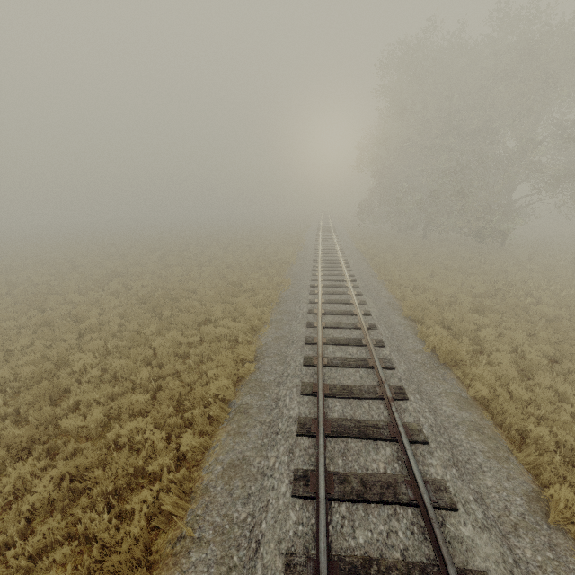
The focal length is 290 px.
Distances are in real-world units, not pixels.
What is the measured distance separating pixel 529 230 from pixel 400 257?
83.6 ft

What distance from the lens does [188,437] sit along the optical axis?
6.03 meters

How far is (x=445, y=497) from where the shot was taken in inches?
175

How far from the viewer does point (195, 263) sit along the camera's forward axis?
21.1 metres

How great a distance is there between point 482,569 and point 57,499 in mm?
6597

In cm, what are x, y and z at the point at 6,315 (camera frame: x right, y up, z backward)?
(-1203, -121, -1232)

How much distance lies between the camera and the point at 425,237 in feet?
101

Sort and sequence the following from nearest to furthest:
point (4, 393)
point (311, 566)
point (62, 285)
point (311, 566)
point (4, 393)
point (62, 285)

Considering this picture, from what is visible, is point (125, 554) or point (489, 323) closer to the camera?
point (125, 554)

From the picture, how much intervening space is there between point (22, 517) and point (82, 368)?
4.57 m

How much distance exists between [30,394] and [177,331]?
4752 mm

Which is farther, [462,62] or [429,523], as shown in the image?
[462,62]

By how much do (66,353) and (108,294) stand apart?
23.6 feet

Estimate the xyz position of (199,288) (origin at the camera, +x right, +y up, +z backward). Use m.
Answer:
(-4.94, -0.08, -16.06)

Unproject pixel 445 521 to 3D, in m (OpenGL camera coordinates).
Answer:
(2.29, -3.40, -4.18)

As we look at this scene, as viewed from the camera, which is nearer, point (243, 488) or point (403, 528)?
point (403, 528)

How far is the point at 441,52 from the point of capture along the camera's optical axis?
25750 millimetres

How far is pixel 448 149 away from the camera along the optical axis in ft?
73.9

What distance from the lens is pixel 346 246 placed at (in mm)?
26781

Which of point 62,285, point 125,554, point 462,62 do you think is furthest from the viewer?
point 462,62

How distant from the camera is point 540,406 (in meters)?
7.04

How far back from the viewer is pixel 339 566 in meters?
3.65
